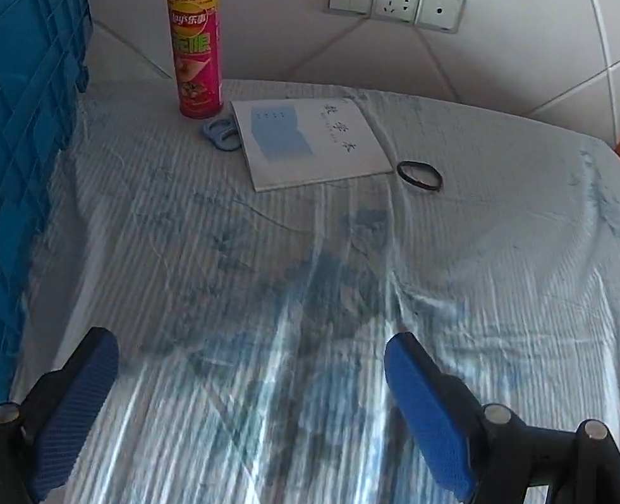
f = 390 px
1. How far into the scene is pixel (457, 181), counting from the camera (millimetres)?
512 millimeters
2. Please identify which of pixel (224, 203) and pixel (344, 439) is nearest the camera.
Pixel (344, 439)
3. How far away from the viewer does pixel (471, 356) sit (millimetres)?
372 millimeters
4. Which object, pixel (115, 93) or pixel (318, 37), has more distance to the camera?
Pixel (318, 37)
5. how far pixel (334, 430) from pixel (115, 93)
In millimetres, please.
578 millimeters
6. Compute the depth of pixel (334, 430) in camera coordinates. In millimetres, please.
318 millimeters
